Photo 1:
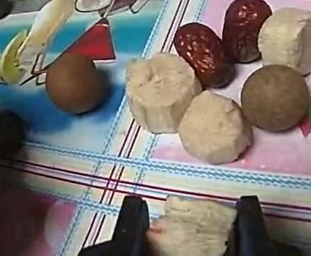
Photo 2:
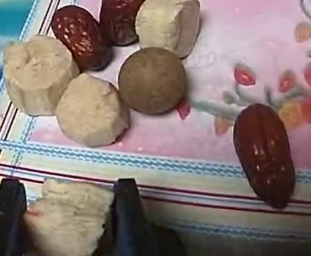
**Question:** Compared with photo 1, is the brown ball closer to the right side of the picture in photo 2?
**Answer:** no

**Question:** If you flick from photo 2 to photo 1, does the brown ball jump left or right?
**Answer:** right

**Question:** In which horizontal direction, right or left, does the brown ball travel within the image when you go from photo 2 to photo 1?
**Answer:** right

